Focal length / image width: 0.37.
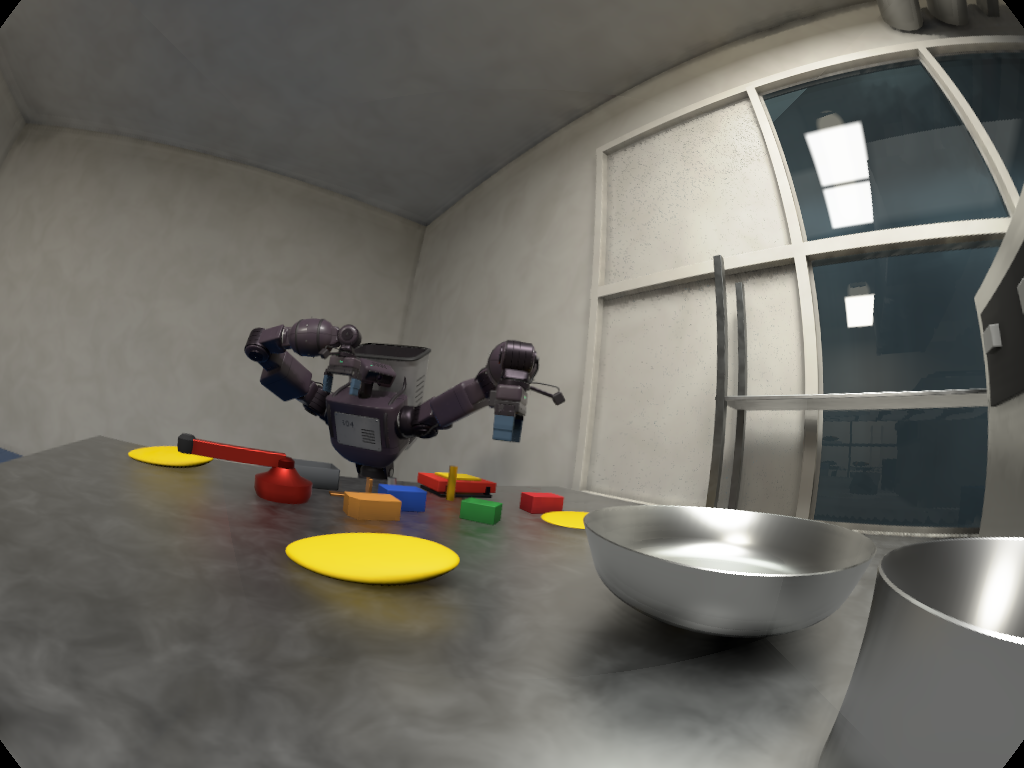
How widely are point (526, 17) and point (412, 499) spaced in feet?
8.55

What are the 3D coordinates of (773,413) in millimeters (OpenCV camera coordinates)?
(968, 109, 1156)

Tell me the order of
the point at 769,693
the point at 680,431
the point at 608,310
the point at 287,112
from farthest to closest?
the point at 287,112, the point at 608,310, the point at 680,431, the point at 769,693

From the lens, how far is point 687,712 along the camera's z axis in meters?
0.17

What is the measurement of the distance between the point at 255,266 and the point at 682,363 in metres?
3.87

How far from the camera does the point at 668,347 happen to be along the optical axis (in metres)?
1.58

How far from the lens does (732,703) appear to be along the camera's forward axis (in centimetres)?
16.9

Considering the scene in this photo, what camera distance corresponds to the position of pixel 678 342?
1.54m

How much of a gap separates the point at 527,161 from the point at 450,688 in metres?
3.36

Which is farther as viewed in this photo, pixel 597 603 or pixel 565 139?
pixel 565 139

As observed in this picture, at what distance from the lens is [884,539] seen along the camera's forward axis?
0.53 metres

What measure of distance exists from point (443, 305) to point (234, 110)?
2.89 metres

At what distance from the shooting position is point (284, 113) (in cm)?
227.6

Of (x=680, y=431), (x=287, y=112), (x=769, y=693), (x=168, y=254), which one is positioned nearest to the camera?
(x=769, y=693)

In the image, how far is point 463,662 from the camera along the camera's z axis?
23.6cm

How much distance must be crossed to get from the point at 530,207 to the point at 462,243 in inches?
39.12

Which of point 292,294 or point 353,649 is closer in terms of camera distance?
point 353,649

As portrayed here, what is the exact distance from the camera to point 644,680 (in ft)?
0.71

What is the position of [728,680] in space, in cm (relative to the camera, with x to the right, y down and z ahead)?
(17.5, 23.9, 20.0)

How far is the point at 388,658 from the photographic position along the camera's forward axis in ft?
0.73

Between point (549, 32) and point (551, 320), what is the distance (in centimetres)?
191.9

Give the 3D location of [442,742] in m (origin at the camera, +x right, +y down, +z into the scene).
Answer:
(-0.040, 0.204, 0.142)

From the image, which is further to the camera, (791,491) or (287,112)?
(287,112)
